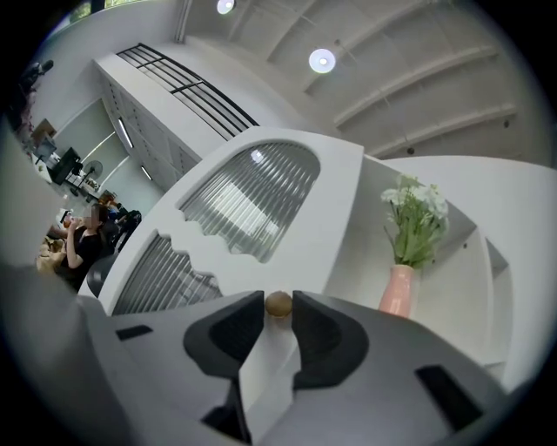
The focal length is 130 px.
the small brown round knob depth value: 3.9 in
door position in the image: (252, 199)
